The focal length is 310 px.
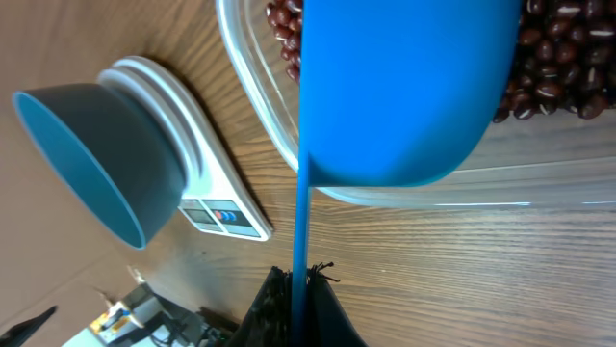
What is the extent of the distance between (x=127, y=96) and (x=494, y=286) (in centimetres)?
31.9

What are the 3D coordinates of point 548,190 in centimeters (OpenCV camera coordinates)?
(12.4, 0.9, 15.7)

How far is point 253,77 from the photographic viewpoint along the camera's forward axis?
0.436ft

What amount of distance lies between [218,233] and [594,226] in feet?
1.186

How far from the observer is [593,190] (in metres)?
0.146

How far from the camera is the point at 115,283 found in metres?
1.000

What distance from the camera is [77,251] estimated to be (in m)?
0.937

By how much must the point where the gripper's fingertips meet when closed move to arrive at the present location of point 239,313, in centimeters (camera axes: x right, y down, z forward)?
(-12.6, 23.5, 49.9)

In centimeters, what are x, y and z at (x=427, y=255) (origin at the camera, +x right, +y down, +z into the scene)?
(9.0, 6.2, 23.0)

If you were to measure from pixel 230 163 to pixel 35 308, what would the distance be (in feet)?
3.092

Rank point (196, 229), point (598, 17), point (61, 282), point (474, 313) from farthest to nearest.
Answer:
point (61, 282), point (196, 229), point (474, 313), point (598, 17)

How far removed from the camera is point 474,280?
0.217m

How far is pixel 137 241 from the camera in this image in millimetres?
318

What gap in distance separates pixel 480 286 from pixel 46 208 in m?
1.107

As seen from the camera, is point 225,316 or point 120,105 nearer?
point 120,105

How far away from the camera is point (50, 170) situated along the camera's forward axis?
918mm

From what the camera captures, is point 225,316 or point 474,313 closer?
point 474,313

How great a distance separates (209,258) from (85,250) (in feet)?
2.235

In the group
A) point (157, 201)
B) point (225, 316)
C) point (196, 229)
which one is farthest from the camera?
point (225, 316)

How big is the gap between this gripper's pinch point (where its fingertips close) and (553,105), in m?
0.103

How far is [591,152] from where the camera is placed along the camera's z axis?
0.454ft

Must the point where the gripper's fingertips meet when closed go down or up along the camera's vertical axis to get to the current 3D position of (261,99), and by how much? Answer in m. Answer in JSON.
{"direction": "up", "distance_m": 0.066}

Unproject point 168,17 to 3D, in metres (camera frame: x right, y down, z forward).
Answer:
(-0.112, -0.127, 0.255)

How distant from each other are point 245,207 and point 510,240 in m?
0.222

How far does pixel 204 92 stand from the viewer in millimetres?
280

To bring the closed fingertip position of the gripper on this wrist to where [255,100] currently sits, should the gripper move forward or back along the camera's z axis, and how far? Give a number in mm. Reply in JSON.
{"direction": "forward", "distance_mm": 42}

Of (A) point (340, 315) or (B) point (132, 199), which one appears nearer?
(A) point (340, 315)
